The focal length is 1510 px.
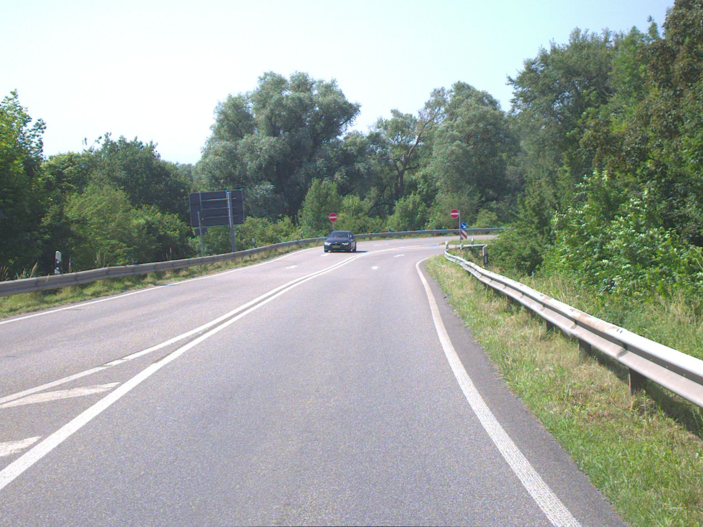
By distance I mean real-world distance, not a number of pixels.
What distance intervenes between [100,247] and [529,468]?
49002mm

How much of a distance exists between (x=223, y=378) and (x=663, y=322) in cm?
1340

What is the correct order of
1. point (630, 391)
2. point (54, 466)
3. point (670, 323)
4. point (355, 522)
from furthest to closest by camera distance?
point (670, 323) > point (630, 391) > point (54, 466) > point (355, 522)

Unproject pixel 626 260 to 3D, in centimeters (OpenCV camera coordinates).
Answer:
(716, -7, 3930)

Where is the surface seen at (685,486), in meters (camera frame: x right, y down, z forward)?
(2.04, 1.35, 9.21)

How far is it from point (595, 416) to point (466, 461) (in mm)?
2540

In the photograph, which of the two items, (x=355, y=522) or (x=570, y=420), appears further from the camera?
(x=570, y=420)

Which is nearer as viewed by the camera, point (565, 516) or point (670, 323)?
point (565, 516)

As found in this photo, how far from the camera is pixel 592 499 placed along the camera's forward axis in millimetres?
9010

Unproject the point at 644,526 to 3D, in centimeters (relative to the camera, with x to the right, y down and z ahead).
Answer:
(154, 137, 793)

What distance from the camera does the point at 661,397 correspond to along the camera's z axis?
13424 millimetres

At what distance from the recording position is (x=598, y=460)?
1023 cm

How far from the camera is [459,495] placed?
908 cm

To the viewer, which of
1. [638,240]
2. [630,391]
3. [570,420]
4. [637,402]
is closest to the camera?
[570,420]

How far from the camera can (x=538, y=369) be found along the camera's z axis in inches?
641

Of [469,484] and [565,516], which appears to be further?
[469,484]

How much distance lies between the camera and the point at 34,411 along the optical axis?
1327 cm

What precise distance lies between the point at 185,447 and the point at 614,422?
371cm

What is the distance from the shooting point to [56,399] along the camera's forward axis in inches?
566

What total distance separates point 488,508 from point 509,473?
1314 mm

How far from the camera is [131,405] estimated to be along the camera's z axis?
13.9 m

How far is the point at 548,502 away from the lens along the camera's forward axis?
29.4ft

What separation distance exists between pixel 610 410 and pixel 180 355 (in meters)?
7.83
